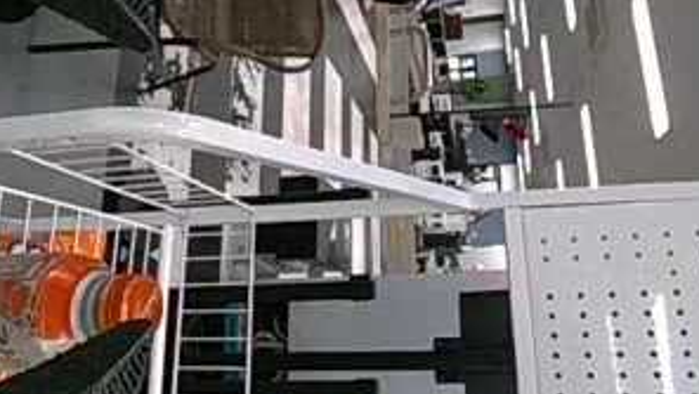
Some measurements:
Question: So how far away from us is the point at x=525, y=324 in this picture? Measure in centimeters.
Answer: 43.3

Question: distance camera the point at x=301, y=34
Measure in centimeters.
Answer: 189.8

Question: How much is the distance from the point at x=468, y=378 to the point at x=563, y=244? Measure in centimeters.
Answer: 94.0

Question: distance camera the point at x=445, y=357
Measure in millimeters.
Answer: 1268

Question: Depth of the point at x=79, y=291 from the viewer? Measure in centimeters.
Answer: 27.9

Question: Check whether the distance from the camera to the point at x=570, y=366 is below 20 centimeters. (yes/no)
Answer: no

